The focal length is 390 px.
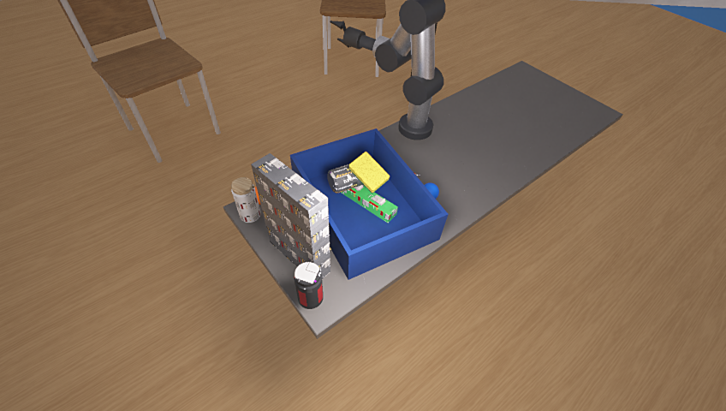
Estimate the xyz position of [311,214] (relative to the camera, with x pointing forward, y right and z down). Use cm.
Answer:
(80.7, -10.8, 1.9)

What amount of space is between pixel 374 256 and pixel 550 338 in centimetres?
109.4

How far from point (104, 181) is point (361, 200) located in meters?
1.696

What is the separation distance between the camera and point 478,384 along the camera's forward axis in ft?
5.000

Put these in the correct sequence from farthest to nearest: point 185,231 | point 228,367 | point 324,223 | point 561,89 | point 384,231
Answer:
point 185,231 > point 561,89 > point 228,367 > point 384,231 > point 324,223

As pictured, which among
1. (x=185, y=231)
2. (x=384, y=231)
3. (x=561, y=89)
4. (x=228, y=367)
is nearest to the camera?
(x=384, y=231)

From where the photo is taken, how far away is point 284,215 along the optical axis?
0.904 meters

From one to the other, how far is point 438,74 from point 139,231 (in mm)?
1597

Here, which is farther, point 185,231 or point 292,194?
point 185,231

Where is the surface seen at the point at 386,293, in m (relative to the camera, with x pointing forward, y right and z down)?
(1.762, 0.107, 0.399)

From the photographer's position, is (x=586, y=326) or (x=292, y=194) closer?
(x=292, y=194)

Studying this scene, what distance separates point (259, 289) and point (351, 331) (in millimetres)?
456

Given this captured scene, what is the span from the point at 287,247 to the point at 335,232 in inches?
5.45

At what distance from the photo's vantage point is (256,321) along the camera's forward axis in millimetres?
1649

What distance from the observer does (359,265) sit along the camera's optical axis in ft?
3.307

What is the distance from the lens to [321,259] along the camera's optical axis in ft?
3.169

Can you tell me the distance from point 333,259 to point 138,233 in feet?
4.326

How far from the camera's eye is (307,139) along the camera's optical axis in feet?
7.934

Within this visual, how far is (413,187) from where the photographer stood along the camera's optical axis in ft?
3.784

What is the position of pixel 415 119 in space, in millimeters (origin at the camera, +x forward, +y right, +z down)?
(1387, 189, -308)

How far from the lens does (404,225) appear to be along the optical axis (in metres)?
1.163

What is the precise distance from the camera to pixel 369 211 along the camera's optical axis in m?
1.191
